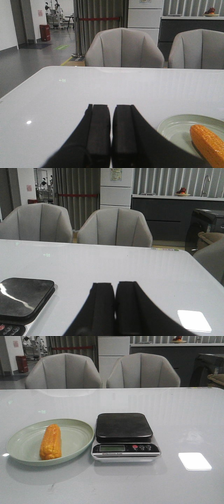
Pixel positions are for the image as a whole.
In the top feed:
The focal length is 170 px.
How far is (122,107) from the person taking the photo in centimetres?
10.7

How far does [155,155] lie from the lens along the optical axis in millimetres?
61

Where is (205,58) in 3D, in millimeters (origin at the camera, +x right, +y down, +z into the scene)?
(608, -119, 1127)

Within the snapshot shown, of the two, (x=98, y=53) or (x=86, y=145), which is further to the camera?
(x=98, y=53)

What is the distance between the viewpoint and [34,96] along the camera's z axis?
0.60 metres

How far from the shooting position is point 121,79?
74.4 cm

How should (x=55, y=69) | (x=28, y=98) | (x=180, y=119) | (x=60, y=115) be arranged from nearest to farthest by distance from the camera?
1. (x=180, y=119)
2. (x=60, y=115)
3. (x=28, y=98)
4. (x=55, y=69)

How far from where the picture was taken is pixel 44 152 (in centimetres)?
35.5

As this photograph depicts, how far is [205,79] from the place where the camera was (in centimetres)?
73.6

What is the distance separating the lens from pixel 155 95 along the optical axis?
0.60 m

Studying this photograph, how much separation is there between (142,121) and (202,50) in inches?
47.48

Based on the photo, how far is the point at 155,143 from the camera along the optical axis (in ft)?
0.23

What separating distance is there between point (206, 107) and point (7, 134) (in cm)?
54.2

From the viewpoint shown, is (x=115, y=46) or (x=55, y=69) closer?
(x=55, y=69)

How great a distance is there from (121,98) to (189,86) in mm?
281

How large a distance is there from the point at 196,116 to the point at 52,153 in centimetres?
34.1

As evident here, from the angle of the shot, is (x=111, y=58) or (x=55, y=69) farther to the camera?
(x=111, y=58)

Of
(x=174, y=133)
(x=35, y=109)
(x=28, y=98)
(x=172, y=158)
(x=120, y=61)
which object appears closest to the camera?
(x=172, y=158)

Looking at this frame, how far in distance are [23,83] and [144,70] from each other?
0.55 m

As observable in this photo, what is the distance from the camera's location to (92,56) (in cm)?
104.1

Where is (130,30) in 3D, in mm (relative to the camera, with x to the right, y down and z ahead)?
(121, -306, 1147)

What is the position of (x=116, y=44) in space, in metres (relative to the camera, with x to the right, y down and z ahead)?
(0.025, -0.210, 1.128)

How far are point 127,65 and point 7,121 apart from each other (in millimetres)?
810
